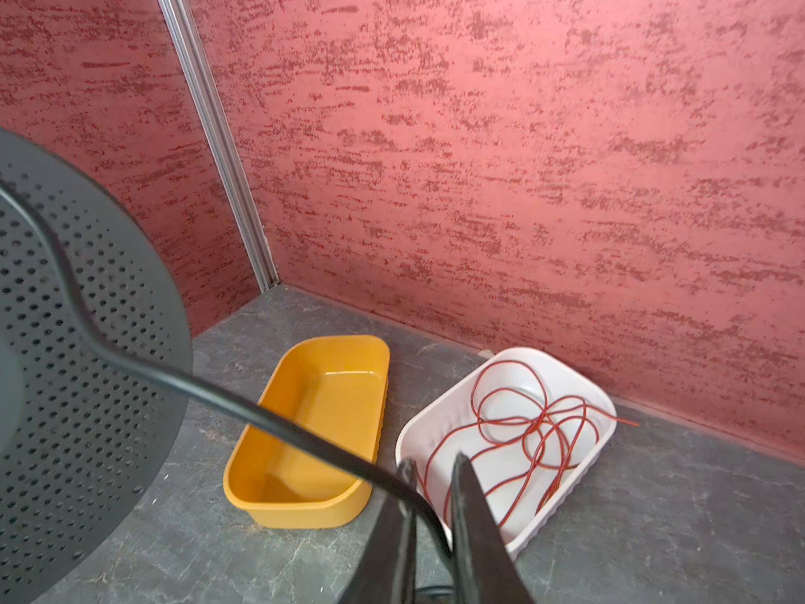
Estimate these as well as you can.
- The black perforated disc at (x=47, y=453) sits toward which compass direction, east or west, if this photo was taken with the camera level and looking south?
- east
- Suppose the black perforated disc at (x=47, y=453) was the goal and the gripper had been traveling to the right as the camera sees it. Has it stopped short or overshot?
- overshot
